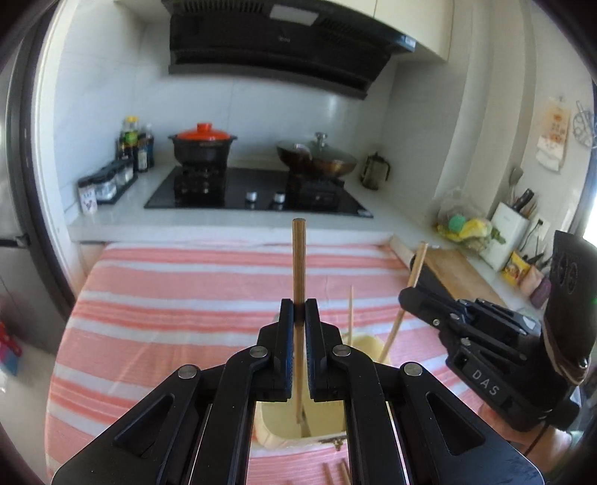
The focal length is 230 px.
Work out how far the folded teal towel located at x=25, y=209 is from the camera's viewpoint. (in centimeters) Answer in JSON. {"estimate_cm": null}
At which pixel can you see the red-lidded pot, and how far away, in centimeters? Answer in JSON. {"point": [203, 144], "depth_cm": 63.3}
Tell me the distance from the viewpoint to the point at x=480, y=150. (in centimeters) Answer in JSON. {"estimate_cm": 68.5}
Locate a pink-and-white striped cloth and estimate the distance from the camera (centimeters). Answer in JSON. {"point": [168, 299], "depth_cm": 39.9}
